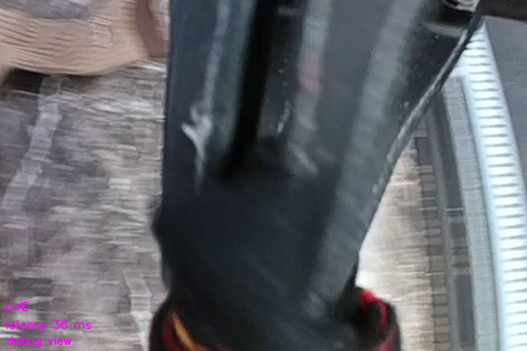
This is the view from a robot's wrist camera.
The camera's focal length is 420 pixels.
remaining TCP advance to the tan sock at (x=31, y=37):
28.5cm
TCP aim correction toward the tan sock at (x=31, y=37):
24.4cm left, 2.4cm up
